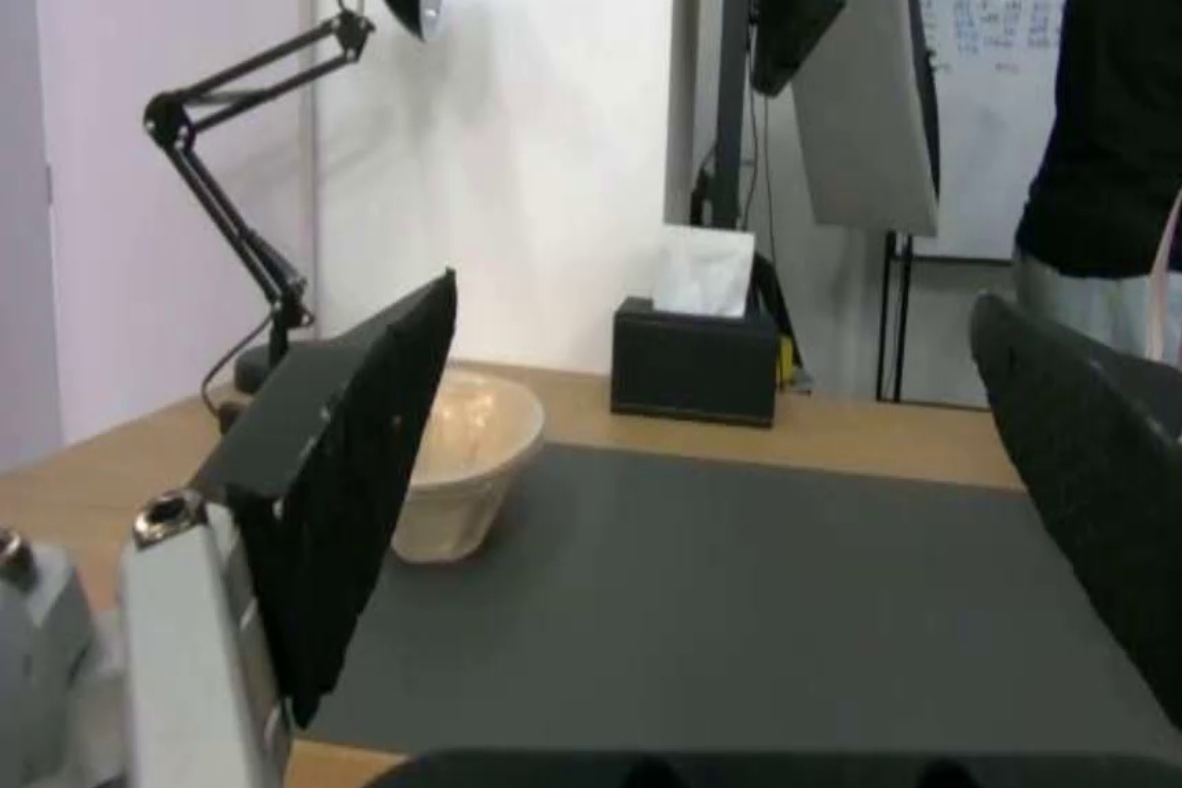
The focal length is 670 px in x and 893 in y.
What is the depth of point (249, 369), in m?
0.790
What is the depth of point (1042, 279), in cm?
136.1
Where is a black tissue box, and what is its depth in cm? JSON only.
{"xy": [681, 366], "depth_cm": 79.7}
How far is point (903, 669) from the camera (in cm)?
40.2
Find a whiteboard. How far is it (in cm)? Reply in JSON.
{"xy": [992, 8], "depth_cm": 257.7}
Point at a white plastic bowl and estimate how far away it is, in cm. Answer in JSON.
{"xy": [489, 421], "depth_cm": 59.2}
